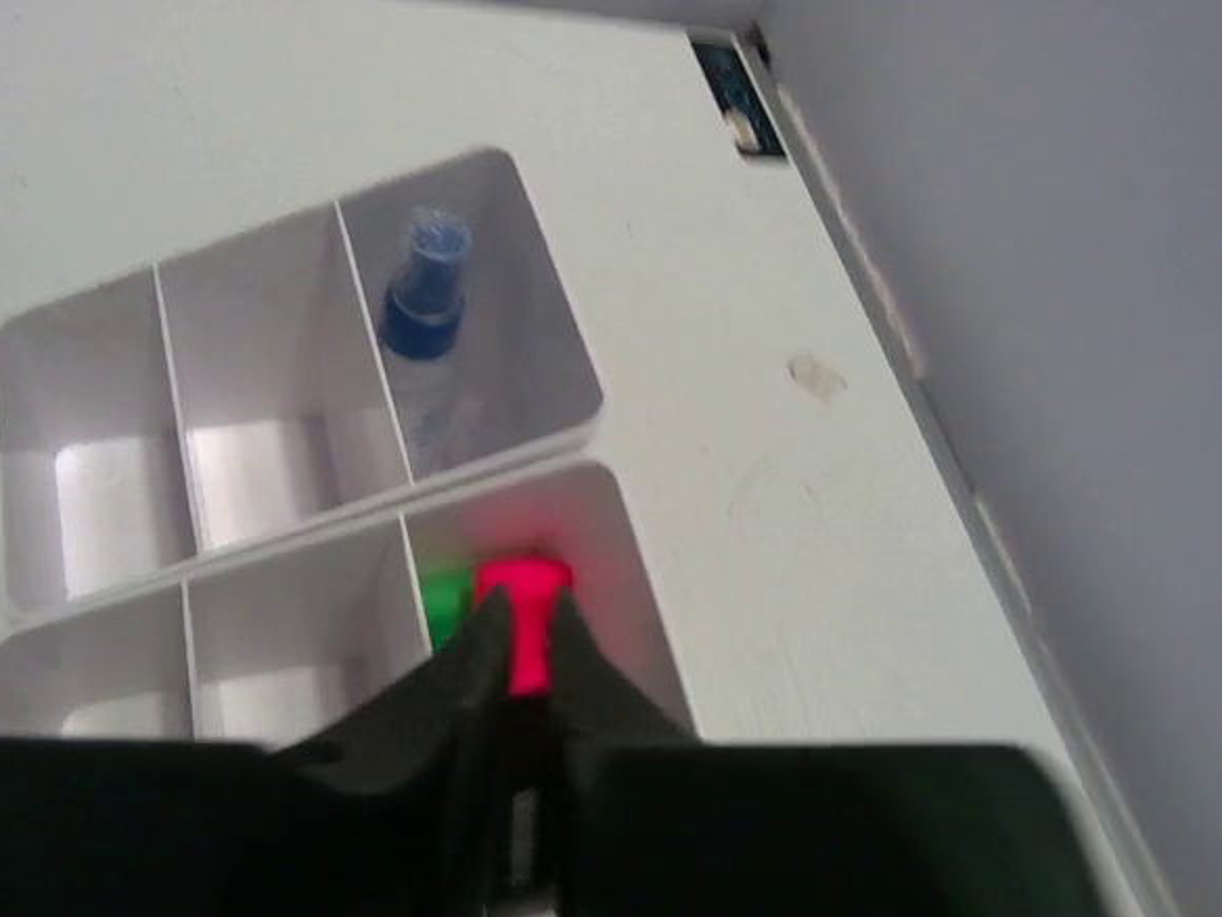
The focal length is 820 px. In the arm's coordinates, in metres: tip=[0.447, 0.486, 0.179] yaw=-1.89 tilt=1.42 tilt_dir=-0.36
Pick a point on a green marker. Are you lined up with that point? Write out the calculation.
Green marker: at (442, 608)
Where the gripper would land if lowered vertically: (408, 782)
Error right in the picture ≈ -0.005 m (measured parallel to the ground, though from here the point appears right of the landing spot)
Error up in the picture ≈ 0.029 m
Picture right, in the arm's axes = (cos(yaw), sin(yaw)) = (cos(-1.89), sin(-1.89)) = (-0.314, -0.949)
Picture up, in the arm's axes = (-sin(yaw), cos(yaw)) = (0.949, -0.314)
Move = error right × picture right + error up × picture up = -0.005 × (-0.314, -0.949) + 0.029 × (0.949, -0.314) = (0.029, -0.004) m
Target = tip + move = (0.447, 0.486) + (0.029, -0.004) = (0.476, 0.482) m
Length of the move = √(0.029² + (-0.004)²) = 0.029 m
Lined up (within 0.02 m)? 0.029 ≥ 0.02, so no
